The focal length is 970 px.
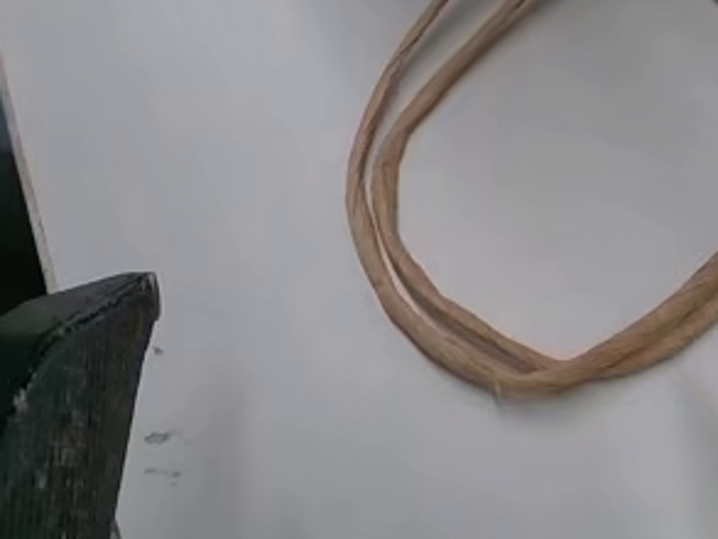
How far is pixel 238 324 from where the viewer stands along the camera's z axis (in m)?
0.17

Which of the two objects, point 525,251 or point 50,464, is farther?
point 525,251

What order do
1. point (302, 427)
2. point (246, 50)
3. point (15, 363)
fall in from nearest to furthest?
point (15, 363) < point (302, 427) < point (246, 50)

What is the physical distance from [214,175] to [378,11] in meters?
0.05

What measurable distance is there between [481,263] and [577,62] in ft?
0.16

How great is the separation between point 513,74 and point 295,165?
4.6 cm

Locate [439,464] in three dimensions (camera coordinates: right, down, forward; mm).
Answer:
(13, 31, 155)

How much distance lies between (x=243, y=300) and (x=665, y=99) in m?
0.09

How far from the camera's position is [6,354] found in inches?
3.04

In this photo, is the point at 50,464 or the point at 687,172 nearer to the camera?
the point at 50,464

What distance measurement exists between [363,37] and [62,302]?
0.11 meters

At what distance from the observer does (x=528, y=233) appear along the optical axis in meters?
0.17

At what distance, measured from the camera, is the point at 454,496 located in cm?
15.4

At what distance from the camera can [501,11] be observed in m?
0.19

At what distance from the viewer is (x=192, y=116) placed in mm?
181

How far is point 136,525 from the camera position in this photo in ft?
0.50

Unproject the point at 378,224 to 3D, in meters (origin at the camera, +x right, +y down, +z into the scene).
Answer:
(0.004, -0.008, 0.172)

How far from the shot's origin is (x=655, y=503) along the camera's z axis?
153 mm

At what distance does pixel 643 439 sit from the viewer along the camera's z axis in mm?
157

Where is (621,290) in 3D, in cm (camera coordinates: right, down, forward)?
(4.6, 0.4, 16.7)

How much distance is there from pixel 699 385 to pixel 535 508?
0.115 ft

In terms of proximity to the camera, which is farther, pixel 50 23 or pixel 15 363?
pixel 50 23

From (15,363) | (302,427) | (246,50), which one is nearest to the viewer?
(15,363)
